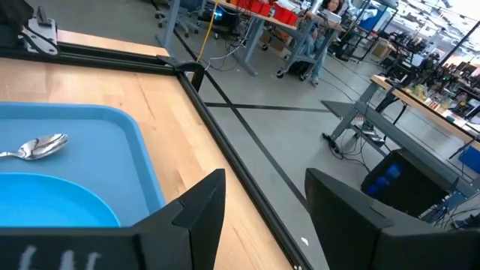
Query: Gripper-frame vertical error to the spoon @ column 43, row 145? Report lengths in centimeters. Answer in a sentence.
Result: The gripper's vertical error to the spoon @ column 43, row 145, expressed in its own frame, is 8.1 cm down.
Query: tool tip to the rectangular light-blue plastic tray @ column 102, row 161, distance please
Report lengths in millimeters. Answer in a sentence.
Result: Measured from the fingertips, the rectangular light-blue plastic tray @ column 102, row 161 is 362 mm away.
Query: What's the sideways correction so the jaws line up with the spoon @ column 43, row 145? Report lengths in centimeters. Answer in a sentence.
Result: Relative to the jaws, the side-to-side position of the spoon @ column 43, row 145 is 30.1 cm to the left.
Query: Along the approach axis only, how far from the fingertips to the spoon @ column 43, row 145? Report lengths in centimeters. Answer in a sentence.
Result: Projected onto the approach axis, the distance from the fingertips to the spoon @ column 43, row 145 comes to 22.8 cm.
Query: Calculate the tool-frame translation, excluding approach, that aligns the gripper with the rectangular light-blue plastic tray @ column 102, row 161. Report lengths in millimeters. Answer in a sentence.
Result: Aligning the claw with the rectangular light-blue plastic tray @ column 102, row 161 in the gripper's frame takes 233 mm to the left and 118 mm down.
